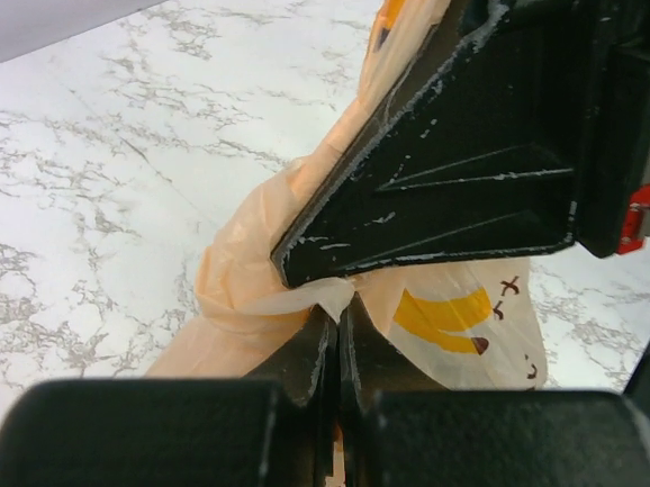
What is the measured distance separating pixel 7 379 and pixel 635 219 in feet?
1.310

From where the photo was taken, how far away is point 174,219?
1.373 ft

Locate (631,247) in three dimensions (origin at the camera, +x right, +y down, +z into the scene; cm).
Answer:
(7.8, 0.1, 10.8)

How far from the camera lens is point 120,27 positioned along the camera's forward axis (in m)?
0.570

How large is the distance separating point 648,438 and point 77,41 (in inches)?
26.21

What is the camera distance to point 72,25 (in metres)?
0.560

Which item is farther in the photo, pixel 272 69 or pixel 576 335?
pixel 272 69

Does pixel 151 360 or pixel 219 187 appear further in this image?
pixel 219 187

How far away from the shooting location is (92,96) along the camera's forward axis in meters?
0.498

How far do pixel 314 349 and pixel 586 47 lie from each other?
0.277 ft

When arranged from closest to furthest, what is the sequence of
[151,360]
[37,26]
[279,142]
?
[151,360]
[279,142]
[37,26]

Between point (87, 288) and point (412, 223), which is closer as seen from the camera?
point (412, 223)

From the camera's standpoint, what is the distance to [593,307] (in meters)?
0.400

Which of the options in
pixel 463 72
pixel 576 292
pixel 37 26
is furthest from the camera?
pixel 37 26

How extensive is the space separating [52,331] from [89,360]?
0.136 feet

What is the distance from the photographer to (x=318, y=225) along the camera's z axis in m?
0.117

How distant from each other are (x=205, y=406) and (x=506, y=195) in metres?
0.110

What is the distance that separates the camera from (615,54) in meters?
0.088

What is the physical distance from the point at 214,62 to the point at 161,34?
88 millimetres

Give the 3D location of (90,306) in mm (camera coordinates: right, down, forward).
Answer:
(-192, 52, 366)

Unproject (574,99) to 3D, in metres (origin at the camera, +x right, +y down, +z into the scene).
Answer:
(0.057, -0.033, 0.097)

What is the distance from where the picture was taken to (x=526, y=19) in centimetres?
8.8

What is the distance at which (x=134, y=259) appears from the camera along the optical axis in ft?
1.289
